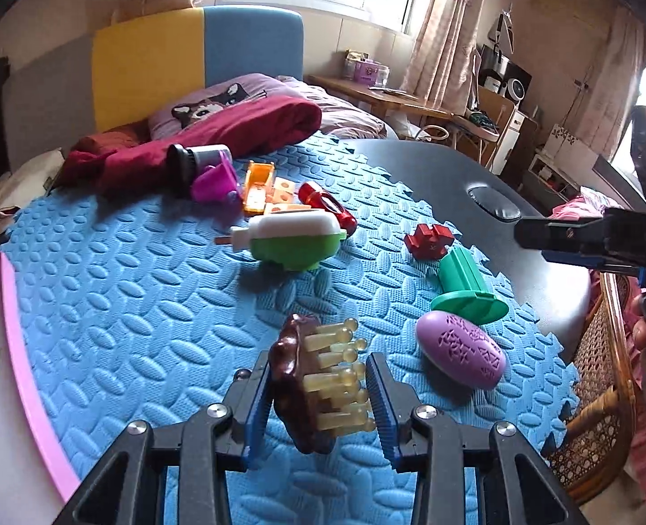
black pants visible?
No

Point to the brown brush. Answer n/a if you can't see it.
(309, 385)

